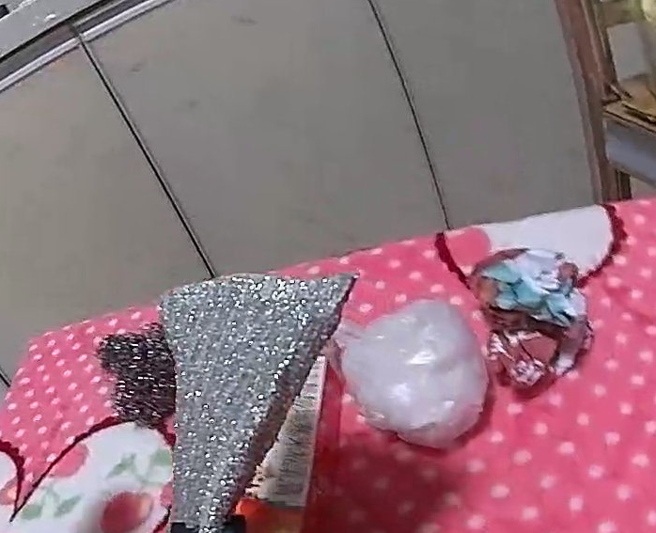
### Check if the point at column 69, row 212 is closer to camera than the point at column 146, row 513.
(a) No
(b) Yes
a

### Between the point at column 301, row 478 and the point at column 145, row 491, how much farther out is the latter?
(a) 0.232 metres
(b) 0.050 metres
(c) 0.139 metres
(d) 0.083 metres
b

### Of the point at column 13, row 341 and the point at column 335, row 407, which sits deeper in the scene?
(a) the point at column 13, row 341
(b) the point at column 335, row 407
a

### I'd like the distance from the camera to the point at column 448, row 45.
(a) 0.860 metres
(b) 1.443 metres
a

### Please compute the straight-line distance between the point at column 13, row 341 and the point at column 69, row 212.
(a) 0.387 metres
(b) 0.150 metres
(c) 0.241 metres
c

